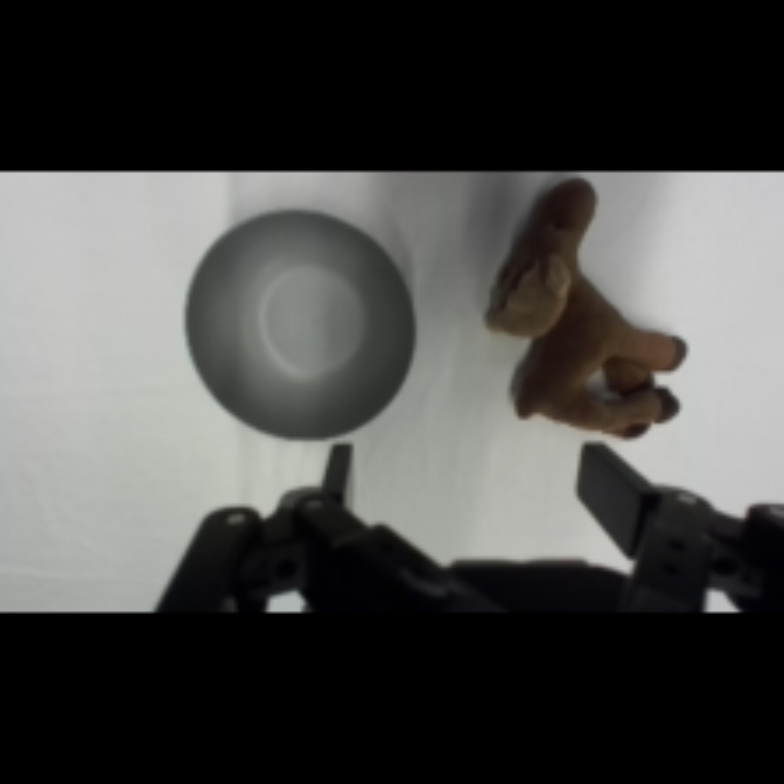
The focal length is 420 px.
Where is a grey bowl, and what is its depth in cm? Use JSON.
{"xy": [299, 323], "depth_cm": 37.6}
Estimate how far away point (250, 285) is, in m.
0.356
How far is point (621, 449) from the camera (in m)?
0.410
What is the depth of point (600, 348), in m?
0.329
